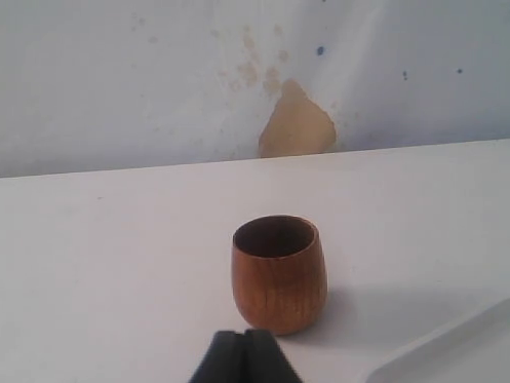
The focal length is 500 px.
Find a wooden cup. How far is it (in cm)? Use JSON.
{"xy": [278, 262], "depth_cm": 35.6}
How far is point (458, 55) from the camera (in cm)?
63.8
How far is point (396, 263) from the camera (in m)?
0.46
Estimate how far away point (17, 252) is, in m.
0.57
